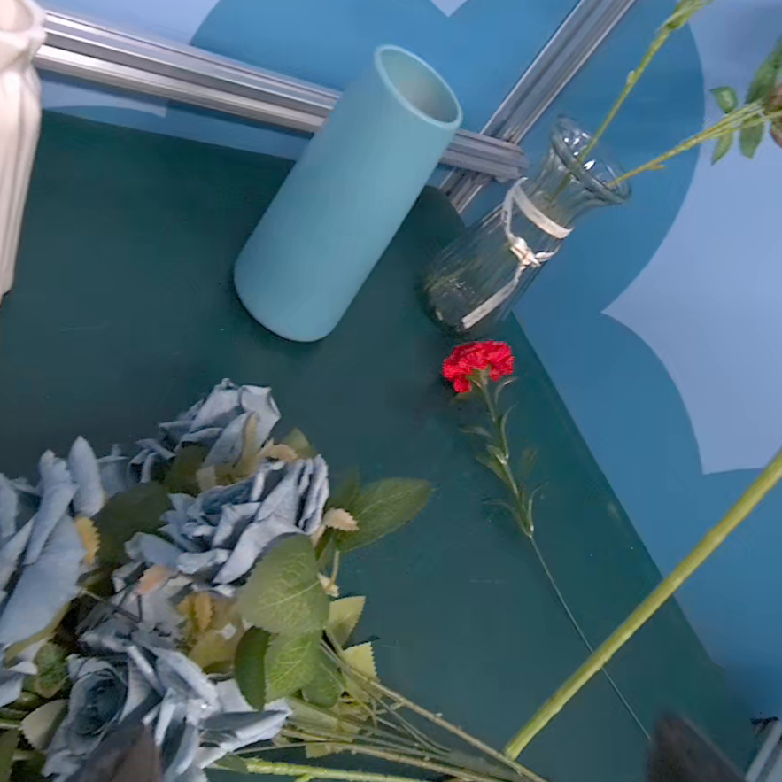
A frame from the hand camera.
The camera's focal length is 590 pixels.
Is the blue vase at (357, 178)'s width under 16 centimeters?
yes
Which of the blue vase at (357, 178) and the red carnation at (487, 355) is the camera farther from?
the red carnation
